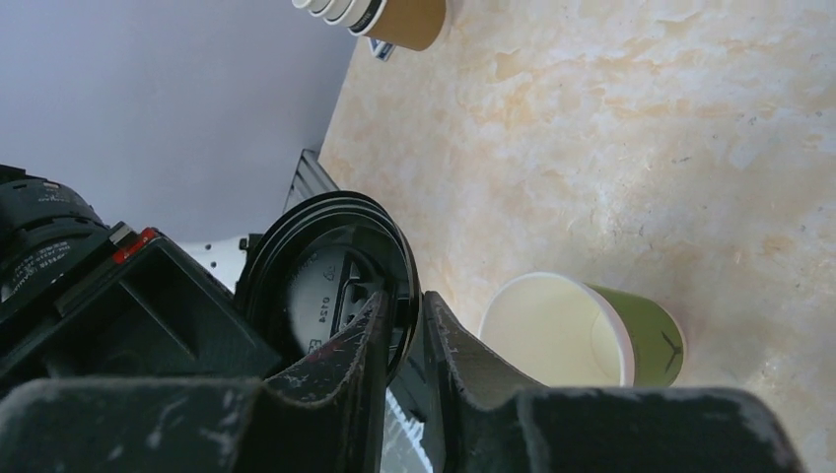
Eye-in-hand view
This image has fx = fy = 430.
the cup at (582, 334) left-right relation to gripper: right
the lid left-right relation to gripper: left
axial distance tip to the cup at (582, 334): 6.8 cm
